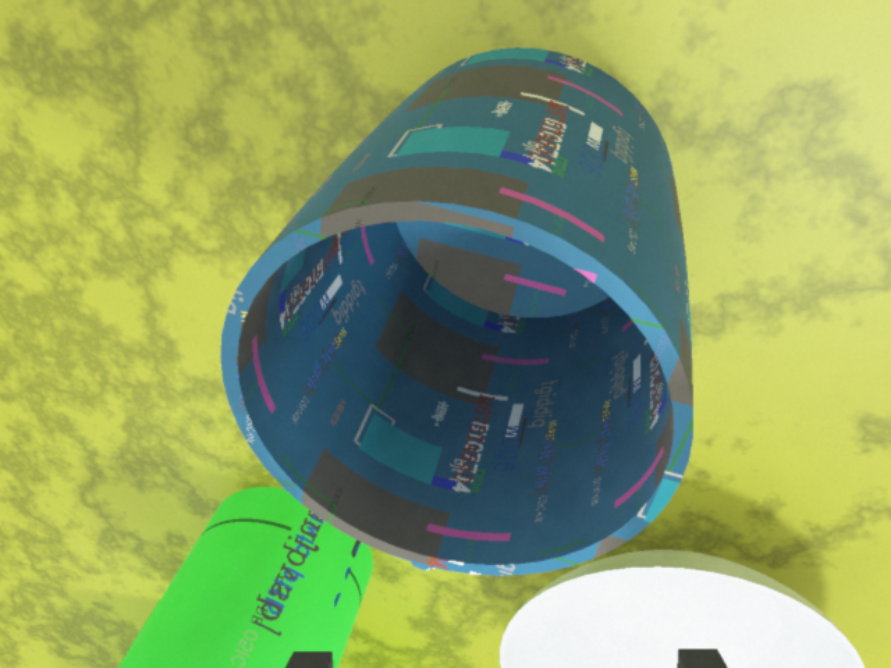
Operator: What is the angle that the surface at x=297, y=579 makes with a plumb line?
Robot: 0 deg
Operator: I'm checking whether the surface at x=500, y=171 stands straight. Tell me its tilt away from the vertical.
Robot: 0 deg
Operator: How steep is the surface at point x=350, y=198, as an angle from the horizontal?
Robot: 90 deg
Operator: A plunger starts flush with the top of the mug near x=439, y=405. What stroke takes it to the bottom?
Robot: 8.4 centimeters
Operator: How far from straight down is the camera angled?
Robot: 38 deg
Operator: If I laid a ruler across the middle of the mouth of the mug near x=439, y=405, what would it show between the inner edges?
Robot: 7.7 centimeters
